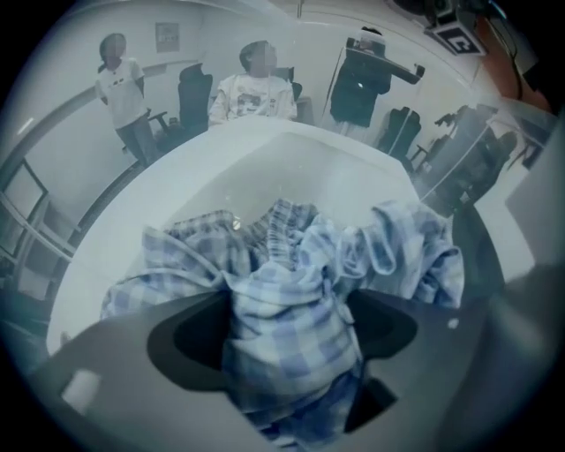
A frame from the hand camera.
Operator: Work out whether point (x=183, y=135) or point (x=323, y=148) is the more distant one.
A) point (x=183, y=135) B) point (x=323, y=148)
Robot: A
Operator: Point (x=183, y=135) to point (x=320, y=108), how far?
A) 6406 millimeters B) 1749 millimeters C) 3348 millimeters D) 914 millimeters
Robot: B
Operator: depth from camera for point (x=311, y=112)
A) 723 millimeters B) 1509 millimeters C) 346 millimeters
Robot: B
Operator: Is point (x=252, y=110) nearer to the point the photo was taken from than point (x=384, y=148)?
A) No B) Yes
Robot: B
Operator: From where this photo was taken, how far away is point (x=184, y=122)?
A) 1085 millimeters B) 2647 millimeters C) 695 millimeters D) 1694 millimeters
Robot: A
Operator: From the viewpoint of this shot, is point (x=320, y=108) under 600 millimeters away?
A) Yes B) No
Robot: B
